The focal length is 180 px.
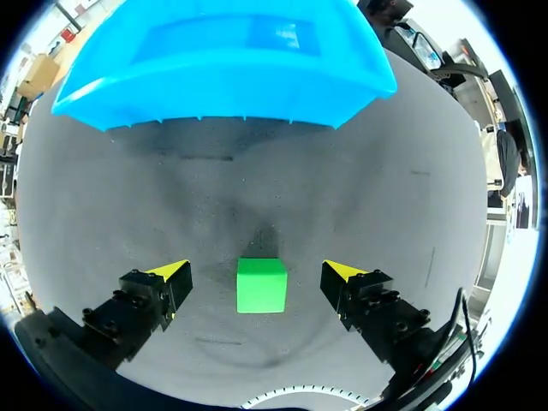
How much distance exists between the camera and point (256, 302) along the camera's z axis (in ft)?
0.307

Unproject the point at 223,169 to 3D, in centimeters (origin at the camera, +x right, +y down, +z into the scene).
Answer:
(-2.7, -2.1, 12.1)

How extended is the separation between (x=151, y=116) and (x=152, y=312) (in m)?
0.127

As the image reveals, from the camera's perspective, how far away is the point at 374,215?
128mm

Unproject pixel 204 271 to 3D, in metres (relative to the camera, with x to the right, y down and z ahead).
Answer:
(-0.043, 0.053, 0.120)

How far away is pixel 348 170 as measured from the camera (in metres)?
0.127

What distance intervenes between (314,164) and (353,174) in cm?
3.3

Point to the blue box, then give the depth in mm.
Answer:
[223,69], 64 mm

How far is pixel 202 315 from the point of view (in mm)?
119

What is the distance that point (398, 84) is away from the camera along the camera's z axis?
0.133 m

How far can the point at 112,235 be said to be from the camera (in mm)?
114

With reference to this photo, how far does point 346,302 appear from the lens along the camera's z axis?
71 mm

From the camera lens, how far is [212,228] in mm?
121

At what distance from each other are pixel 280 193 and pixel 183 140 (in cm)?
8.1

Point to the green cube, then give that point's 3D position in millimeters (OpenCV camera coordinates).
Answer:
(261,285), at (-1, 48, 94)

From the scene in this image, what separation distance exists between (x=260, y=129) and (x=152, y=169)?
0.282 feet
